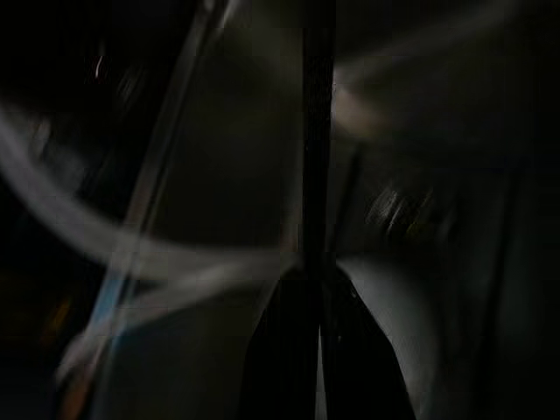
Operator: please estimate depth for the spot at 325,263
A: 0.137 m B: 0.096 m C: 0.068 m D: 0.195 m
Robot: B: 0.096 m
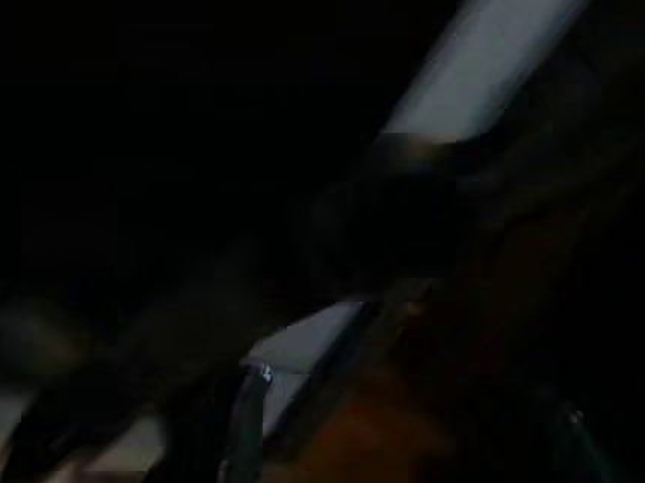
Operator: please estimate depth for the spot at 598,467
A: 0.081 m B: 0.039 m C: 0.009 m D: 0.018 m
Robot: A: 0.081 m
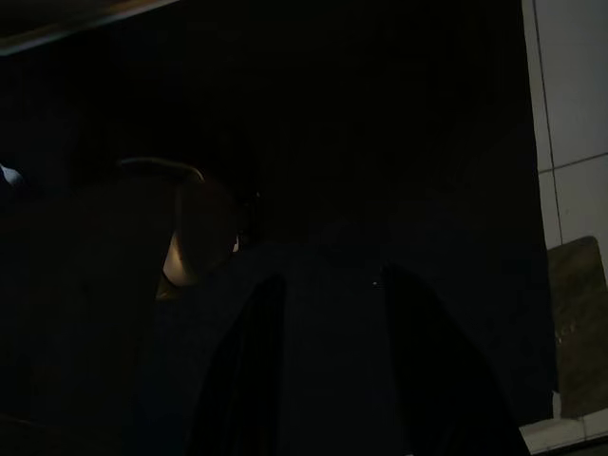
Operator: please estimate depth for the spot at 543,31
A: 0.246 m B: 0.524 m
Robot: B: 0.524 m
